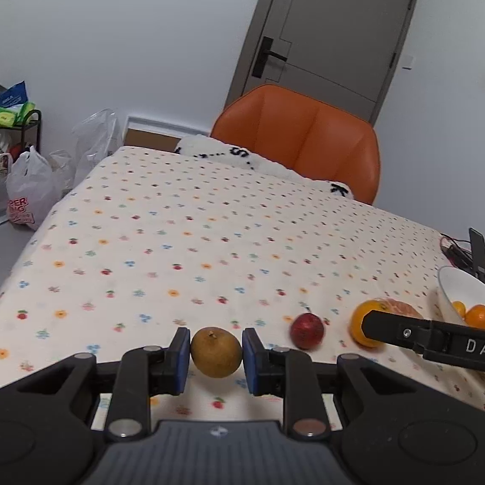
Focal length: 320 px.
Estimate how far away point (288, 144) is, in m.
0.842
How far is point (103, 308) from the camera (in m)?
0.195
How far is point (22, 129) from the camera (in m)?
1.268
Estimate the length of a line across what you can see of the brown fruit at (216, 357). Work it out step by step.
Actual span: about 2.4 cm
Opposite edges: (216, 327), (216, 377)
Apparent span = 377 - 327 = 50 px
